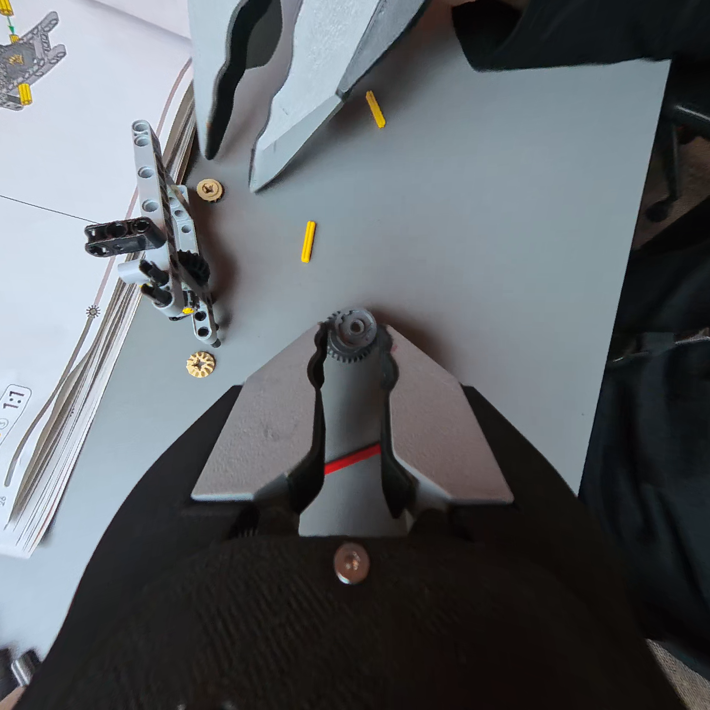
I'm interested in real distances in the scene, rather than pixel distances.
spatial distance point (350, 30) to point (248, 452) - 0.156 m
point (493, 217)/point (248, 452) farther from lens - point (493, 217)
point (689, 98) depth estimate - 0.255 m
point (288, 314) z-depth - 0.159 m
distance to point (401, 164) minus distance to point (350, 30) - 0.068 m
